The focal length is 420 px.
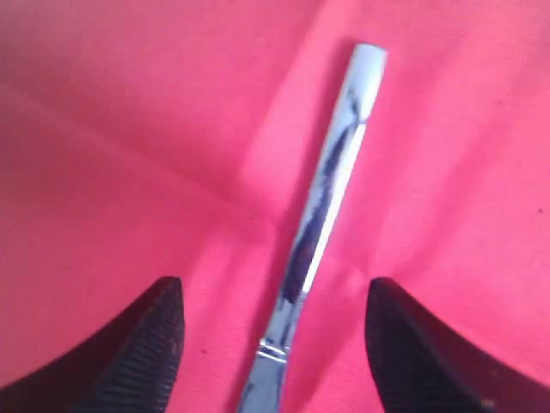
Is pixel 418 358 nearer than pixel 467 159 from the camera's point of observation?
Yes

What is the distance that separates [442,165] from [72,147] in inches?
5.01

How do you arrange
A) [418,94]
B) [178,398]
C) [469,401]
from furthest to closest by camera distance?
[178,398], [418,94], [469,401]

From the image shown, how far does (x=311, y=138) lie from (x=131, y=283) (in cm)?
8.4

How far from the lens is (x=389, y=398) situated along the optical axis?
0.330 feet

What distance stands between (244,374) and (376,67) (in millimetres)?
116

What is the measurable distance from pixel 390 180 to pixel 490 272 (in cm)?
4.4

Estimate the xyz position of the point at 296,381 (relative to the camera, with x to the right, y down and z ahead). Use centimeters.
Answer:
(0.8, 6.8, 15.3)

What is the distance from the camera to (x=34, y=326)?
0.16 meters

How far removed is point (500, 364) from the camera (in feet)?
0.25

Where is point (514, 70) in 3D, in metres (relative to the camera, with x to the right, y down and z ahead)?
(0.075, -0.037, 0.134)

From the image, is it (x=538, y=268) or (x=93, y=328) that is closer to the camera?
(x=538, y=268)

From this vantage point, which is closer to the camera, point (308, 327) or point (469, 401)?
point (469, 401)

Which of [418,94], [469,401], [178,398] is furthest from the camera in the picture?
[178,398]

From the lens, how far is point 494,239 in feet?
0.46

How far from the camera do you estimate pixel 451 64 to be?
0.14 metres

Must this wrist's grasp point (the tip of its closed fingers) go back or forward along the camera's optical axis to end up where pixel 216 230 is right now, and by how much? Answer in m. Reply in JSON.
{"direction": "forward", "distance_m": 0.029}

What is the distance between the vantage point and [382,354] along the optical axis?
105 mm

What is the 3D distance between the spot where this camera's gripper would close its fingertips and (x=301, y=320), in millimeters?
35

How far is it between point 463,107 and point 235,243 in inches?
3.46

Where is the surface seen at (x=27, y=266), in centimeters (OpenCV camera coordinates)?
(-9.2, 2.8, 16.0)

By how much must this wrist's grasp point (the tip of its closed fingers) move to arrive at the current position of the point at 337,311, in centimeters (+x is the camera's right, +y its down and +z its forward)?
(2.3, 1.0, 2.8)

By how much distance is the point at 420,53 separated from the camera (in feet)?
0.45

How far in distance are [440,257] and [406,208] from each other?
0.79 inches

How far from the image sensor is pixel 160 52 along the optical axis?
145 millimetres

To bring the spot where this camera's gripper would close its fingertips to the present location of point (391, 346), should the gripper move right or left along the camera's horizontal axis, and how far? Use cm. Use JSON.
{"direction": "right", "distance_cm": 2.8}

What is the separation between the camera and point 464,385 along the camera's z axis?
69 mm
